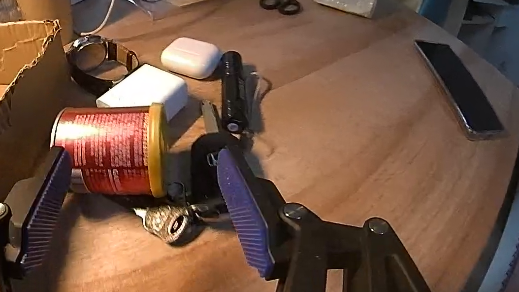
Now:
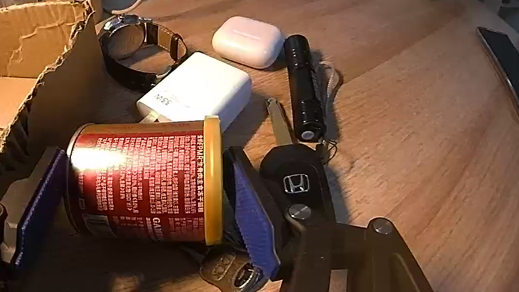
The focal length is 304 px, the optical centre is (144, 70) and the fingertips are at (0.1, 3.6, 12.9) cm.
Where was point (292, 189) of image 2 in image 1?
[213, 162]
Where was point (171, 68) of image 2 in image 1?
[124, 76]
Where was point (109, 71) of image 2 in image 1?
[74, 77]
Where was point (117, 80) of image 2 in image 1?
[81, 85]
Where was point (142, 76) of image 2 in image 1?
[101, 82]
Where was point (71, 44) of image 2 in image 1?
[41, 52]
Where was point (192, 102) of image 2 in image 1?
[137, 100]
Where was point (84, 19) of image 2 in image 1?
[53, 34]
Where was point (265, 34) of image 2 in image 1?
[205, 51]
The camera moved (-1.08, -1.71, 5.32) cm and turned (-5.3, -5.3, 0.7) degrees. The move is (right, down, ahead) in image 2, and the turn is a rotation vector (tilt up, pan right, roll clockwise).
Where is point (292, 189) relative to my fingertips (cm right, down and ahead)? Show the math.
In image 1: (213, 162)
Lens distortion: too large to triangulate
Depth by eye: about 12.5 cm
Right of the camera: about 7.1 cm
Down from the camera: about 5.7 cm
From the fingertips = (right, down, depth) - fingertips = (7.1, 5.7, 12.5) - (0.1, 3.6, 12.9) = (7.0, 2.1, -0.4) cm
Between the fingers? no
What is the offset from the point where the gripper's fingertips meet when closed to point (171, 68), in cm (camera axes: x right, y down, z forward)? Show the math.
In image 1: (124, 76)
Lens distortion: small
Corrected for the turn = (124, 76) rotated by (5.3, 5.3, -0.7) degrees = (152, 48)
Shift in y = 48 - 68 = -20 px
Pixels from centre = 48 - 70 = -22 px
Depth = (focal length * move down - pixels from centre * move ahead) / shift = (304 * (-1.71) - (-22) * 5.32) / (-20) = (-519.84 - (-117.04)) / (-20) = -402.8 / (-20) = 20.1 cm
Right of the camera = (x - centre x) * depth / focal length = (171 - 144) * 20.1 / 304 = 1.8 cm
Down from the camera = (y - centre y) * depth / focal length = (68 - 70) * 20.1 / 304 = -0.1 cm
From the fingertips = (right, down, depth) - fingertips = (1.8, -0.1, 20.1) - (0.1, 3.6, 12.9) = (1.7, -3.7, 7.2) cm
Between the fingers? no
